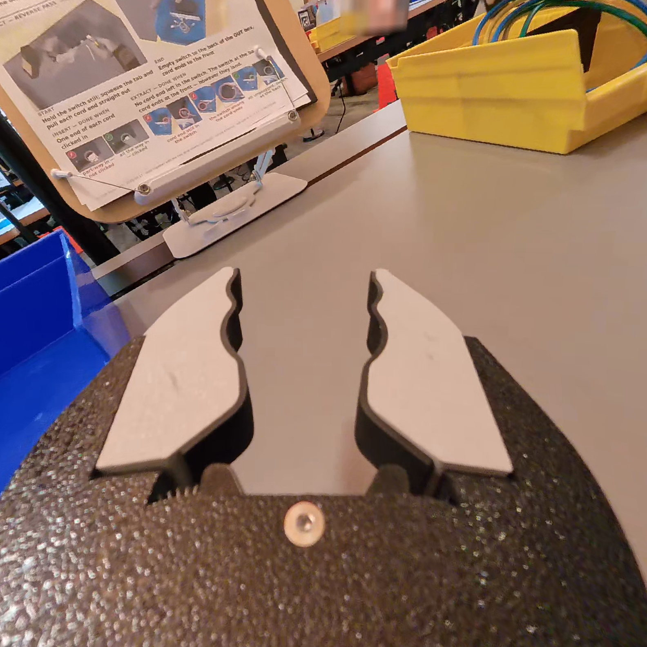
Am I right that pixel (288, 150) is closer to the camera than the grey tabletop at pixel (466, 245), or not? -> no
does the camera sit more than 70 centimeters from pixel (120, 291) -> no
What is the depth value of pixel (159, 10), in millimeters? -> Close to 327 millimeters.
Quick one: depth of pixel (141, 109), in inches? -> 13.1 inches or so.
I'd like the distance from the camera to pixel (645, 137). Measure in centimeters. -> Approximately 29.4 centimeters.
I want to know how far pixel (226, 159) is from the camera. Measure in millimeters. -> I'd estimate 358 millimeters.
